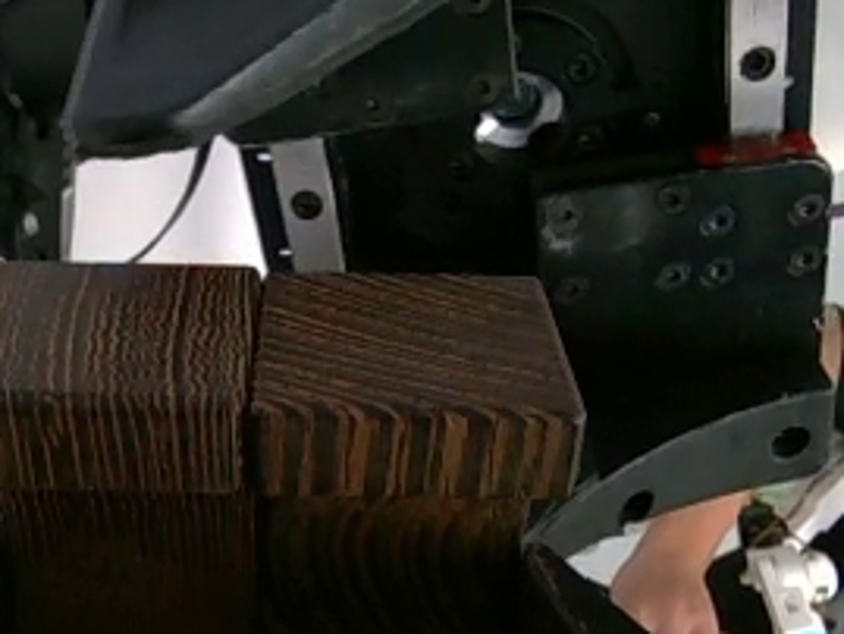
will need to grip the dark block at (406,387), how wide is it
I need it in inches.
1.2
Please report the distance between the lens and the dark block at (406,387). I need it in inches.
4.5
